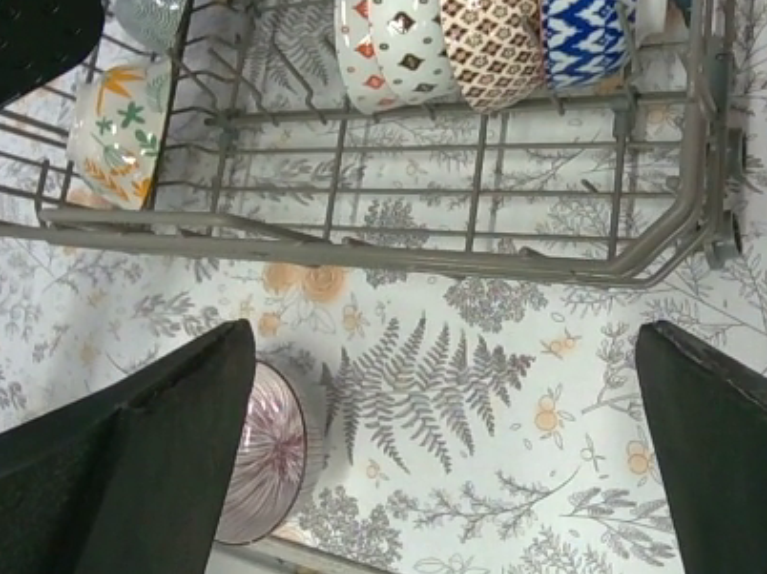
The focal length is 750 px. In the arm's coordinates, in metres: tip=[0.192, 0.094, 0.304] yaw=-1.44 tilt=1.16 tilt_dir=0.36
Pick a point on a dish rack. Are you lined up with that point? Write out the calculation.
Dish rack: pixel (596, 185)
Where the gripper would land if it went straight down: (702, 356)
Offset right in the image ≈ -0.056 m
Offset up in the image ≈ 0.104 m
Image right, in the arm's axes = (cos(yaw), sin(yaw)) = (cos(-1.44), sin(-1.44)) = (0.130, -0.991)
Image up, in the arm's axes = (-sin(yaw), cos(yaw)) = (0.991, 0.130)
Move = offset right · image right + offset up · image up = -0.056 · (0.130, -0.991) + 0.104 · (0.991, 0.130) = (0.096, 0.069) m
New position = tip + move = (0.192, 0.094) + (0.096, 0.069) = (0.288, 0.163) m
Distance to move = √(0.096² + 0.069²) = 0.118 m
Lined up (within 0.02 m)? 0.118 ≥ 0.02, so no
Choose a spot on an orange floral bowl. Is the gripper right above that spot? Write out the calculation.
Orange floral bowl: pixel (117, 136)
Where the gripper would land if it went straight down: (702, 356)
Offset right in the image ≈ -0.349 m
Offset up in the image ≈ 0.148 m
Image right, in the arm's axes = (cos(yaw), sin(yaw)) = (cos(-1.44), sin(-1.44)) = (0.130, -0.991)
Image up, in the arm's axes = (-sin(yaw), cos(yaw)) = (0.991, 0.130)
Move = offset right · image right + offset up · image up = -0.349 · (0.130, -0.991) + 0.148 · (0.991, 0.130) = (0.101, 0.365) m
New position = tip + move = (0.192, 0.094) + (0.101, 0.365) = (0.293, 0.459) m
Distance to move = √(0.101² + 0.365²) = 0.379 m
Lined up (within 0.02 m)? 0.379 ≥ 0.02, so no
